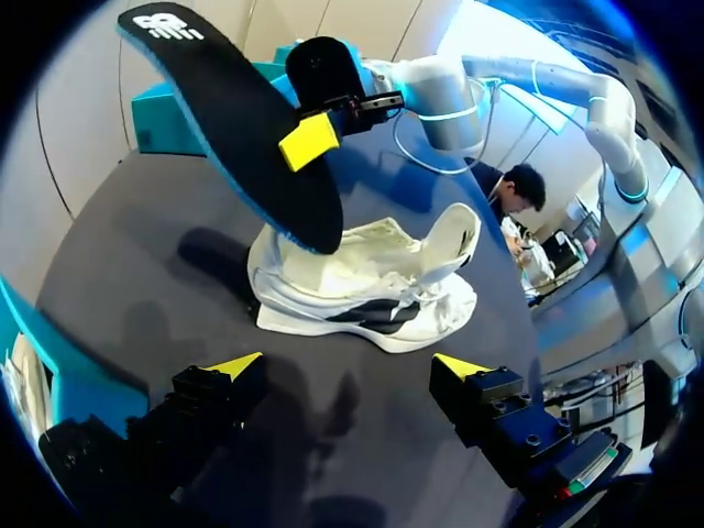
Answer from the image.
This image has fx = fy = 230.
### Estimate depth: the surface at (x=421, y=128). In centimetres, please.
about 81 cm

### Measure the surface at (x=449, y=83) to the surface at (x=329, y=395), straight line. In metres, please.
about 0.40 m

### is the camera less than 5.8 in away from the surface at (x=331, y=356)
no

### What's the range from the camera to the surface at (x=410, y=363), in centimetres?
about 27 cm

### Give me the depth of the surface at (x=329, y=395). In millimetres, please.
about 223 mm

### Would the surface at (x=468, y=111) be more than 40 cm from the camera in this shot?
no

